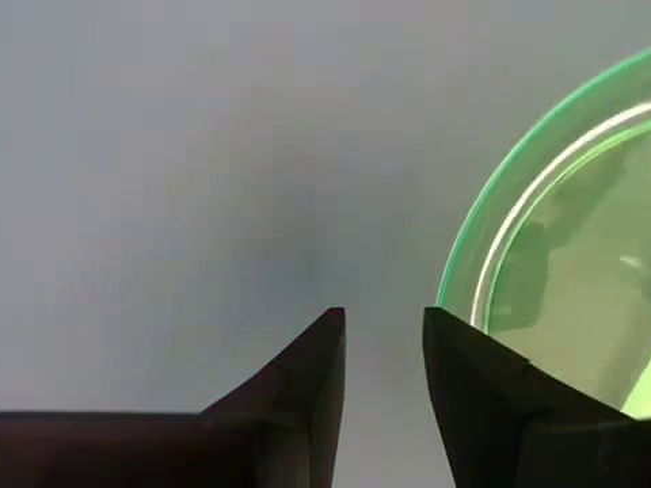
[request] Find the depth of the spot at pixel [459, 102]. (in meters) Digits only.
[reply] 0.107
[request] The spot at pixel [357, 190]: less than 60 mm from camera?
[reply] no
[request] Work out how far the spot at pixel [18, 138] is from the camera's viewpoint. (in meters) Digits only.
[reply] 0.097
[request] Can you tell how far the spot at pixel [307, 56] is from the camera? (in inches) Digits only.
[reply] 4.0
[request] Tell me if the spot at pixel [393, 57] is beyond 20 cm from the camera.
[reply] no
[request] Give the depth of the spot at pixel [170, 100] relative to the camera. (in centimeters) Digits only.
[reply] 9.9
